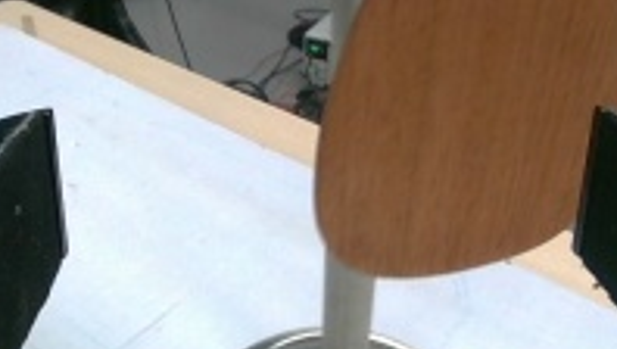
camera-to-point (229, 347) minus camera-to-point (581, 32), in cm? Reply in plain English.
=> The front-to-back separation from point (581, 32) back to point (229, 347) is 22.6 cm.
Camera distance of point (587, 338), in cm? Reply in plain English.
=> Seen from the camera, point (587, 338) lies at a depth of 38.5 cm.
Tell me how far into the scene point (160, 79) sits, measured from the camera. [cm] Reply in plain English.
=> By my estimate, point (160, 79) is 63.2 cm from the camera.
